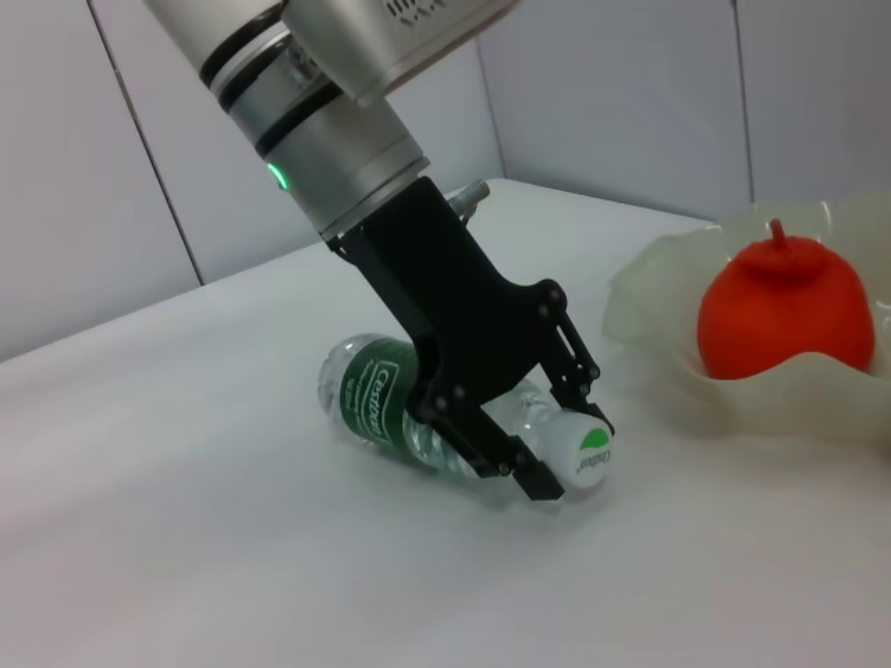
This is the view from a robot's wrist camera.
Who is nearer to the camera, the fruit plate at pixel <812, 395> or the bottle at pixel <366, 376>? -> The fruit plate, it seems.
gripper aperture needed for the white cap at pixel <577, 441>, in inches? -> I'd put it at 1.2 inches.
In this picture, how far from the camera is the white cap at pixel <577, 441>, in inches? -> The depth is 14.5 inches.
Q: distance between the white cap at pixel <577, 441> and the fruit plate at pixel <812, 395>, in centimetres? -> I get 10.2 centimetres.
